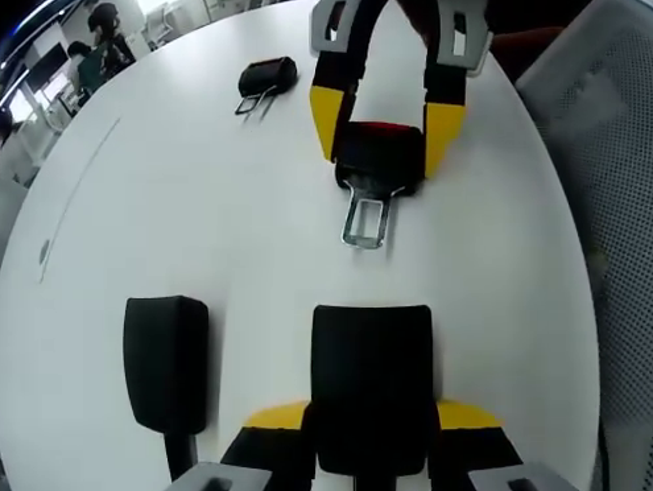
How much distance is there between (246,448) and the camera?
65 mm

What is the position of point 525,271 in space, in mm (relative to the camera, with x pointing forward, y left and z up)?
(129, -113, -13)

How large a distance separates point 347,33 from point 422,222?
0.392 feet

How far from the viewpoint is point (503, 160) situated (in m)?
0.164

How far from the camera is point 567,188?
0.525 ft

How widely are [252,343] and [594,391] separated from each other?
0.665 feet

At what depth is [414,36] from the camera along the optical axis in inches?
10.43

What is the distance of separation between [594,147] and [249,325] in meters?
0.281

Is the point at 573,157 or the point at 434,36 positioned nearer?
the point at 434,36

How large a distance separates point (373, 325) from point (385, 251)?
1.98 inches

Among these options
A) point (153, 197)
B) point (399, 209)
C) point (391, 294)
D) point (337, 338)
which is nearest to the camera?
point (337, 338)

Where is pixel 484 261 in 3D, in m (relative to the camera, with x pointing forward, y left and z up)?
(0.136, -0.087, -0.008)

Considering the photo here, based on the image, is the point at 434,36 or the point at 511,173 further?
the point at 511,173

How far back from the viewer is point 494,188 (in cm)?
15.5

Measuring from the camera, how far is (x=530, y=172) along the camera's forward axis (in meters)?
0.157

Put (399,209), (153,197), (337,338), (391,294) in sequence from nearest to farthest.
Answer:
1. (337,338)
2. (391,294)
3. (399,209)
4. (153,197)

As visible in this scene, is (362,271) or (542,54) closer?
(362,271)

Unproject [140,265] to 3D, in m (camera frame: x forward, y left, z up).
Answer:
(0.174, 0.139, -0.012)

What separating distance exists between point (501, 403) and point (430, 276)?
0.258 ft

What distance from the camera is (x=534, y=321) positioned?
11.7cm

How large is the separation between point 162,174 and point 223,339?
0.522ft

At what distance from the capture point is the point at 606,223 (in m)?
0.124

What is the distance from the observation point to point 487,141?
17.3cm
